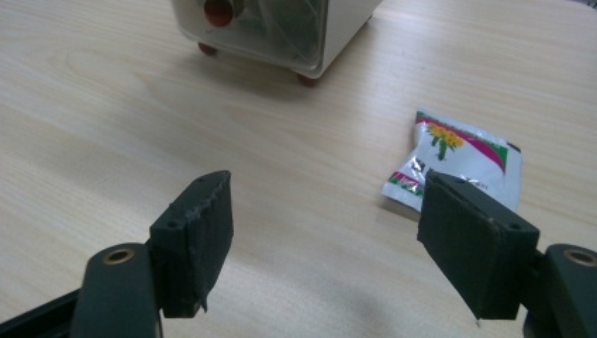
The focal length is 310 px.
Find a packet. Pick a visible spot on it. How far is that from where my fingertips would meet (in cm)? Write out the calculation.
Where the fingertips would meet: pixel (322, 186), depth ≈ 11.2 cm
Packet: pixel (459, 151), depth ≈ 17.6 cm
Ahead = object depth − fingertip depth = 17.6 − 11.2 = 6.4 cm
Right of the fingertips ≈ 8.4 cm
Down from the fingertips ≈ -1.7 cm
Straight-line distance = √(ahead² + right² + down²) = √(6.4² + 8.4² + (-1.7)²) = 10.7 cm
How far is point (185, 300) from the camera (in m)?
0.069
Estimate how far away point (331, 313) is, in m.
0.129
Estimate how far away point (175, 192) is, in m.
0.166
